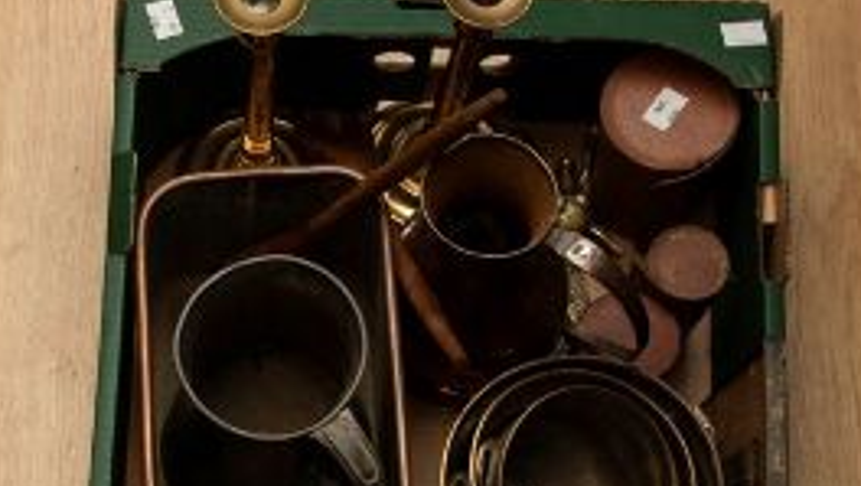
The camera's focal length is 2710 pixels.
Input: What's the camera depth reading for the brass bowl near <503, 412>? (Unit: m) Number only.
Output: 1.6
